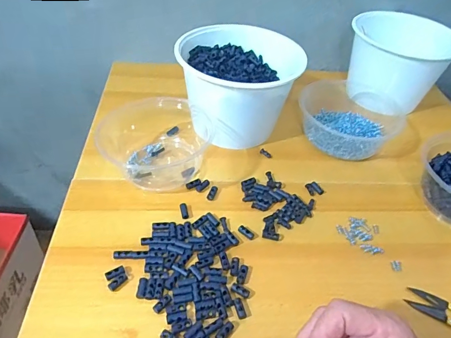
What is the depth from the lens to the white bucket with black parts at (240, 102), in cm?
50.5
